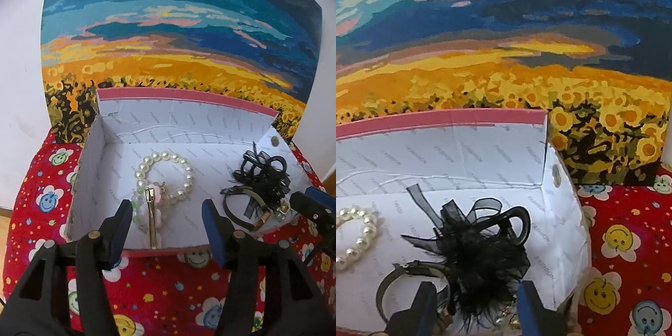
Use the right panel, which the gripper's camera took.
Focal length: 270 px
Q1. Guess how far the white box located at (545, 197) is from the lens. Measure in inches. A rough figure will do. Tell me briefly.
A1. The distance from the camera to the white box located at (545, 197) is 10 inches.

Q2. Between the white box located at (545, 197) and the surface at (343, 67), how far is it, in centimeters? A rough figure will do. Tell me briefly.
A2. Straight-line distance, the surface at (343, 67) to the white box located at (545, 197): 23 centimeters.

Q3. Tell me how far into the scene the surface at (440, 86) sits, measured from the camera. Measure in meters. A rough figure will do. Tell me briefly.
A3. The depth of the surface at (440, 86) is 0.22 meters.

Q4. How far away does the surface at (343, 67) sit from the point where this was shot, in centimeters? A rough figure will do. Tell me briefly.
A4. The depth of the surface at (343, 67) is 21 centimeters.

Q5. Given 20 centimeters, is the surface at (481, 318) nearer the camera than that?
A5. Yep

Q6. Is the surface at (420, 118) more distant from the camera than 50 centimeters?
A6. Nope

